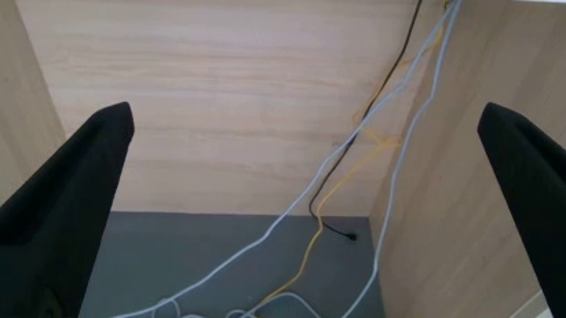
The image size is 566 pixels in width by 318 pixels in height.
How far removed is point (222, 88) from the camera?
89.1cm

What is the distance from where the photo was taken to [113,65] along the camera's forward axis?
84.0 cm

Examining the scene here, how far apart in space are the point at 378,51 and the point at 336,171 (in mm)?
346

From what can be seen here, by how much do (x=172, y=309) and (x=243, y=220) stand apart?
0.272 meters

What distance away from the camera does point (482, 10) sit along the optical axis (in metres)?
0.671

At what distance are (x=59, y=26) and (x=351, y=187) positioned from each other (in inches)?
28.77

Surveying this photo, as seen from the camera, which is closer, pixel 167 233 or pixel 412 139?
pixel 412 139

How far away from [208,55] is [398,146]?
461mm

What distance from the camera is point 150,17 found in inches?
30.17

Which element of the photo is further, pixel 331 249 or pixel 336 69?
pixel 331 249

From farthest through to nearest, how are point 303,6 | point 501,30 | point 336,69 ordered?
point 336,69, point 303,6, point 501,30

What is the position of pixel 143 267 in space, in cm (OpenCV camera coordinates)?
(-34.1, 26.5, 111.0)

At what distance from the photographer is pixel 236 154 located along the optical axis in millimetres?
1039

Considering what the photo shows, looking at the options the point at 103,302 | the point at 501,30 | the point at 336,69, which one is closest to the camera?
the point at 501,30

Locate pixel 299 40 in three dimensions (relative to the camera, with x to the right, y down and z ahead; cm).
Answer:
(2.7, -21.1, 80.6)

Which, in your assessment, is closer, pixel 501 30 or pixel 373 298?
pixel 501 30

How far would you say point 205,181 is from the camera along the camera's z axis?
1110 mm

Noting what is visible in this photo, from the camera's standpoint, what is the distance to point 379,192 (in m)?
1.149

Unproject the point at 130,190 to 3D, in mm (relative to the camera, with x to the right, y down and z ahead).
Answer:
(-386, 80, 1133)

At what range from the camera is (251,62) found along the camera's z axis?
2.762 ft

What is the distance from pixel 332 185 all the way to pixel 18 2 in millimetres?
757

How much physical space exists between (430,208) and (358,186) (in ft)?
0.942

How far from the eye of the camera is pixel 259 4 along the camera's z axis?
753 millimetres
